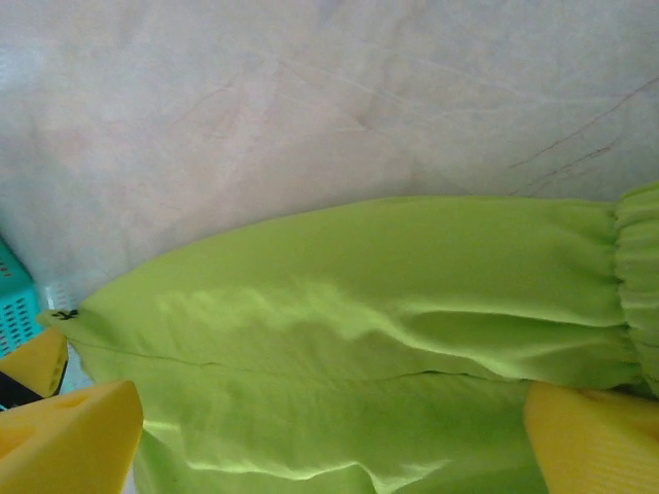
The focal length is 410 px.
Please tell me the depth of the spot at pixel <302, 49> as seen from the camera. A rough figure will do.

Maybe 129 mm.

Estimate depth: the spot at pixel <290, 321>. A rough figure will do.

Roughly 174 mm.

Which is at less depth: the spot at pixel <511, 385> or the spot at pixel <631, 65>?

Should be the spot at pixel <631, 65>.

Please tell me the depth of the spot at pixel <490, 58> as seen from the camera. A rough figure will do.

96 mm or so.

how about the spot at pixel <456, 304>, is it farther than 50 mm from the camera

Yes.

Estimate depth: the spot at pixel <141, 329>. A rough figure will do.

Depth: 273 mm.

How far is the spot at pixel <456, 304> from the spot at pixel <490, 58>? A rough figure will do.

Best guess: 64 mm.

